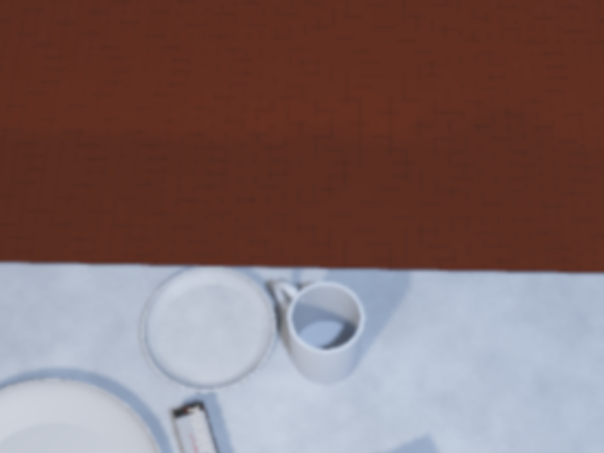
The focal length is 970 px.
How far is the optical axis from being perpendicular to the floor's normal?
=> 63°
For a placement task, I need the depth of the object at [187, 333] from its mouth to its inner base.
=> 1.3 cm
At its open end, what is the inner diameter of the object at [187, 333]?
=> 13.1 cm
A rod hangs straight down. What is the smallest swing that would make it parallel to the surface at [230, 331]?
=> 90°
